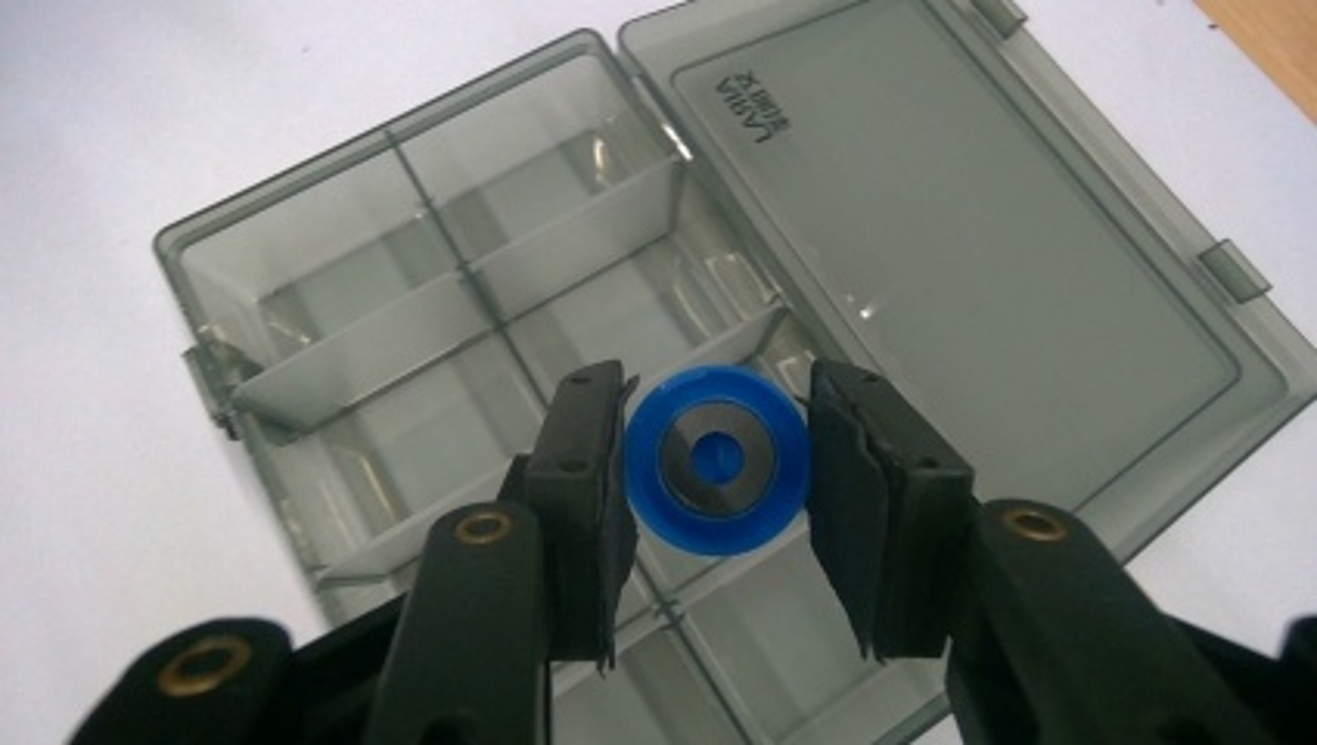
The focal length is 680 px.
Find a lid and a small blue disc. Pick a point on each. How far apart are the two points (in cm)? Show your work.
Lid: at (1004, 268), depth ≈ 21.5 cm
Small blue disc: at (715, 429), depth ≈ 9.0 cm
Gap across the image ≈ 11.1 cm
Depth gap = 21.5 - 9.0 = 12.5 cm
Total distance = √(gap across the image² + depth gap²) = √(11.1² + 12.5²) = 16.7 cm
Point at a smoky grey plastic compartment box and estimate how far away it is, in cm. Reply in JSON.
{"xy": [833, 181], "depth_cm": 22.0}
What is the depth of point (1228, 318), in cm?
21.1
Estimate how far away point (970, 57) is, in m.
0.24
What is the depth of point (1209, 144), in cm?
23.7
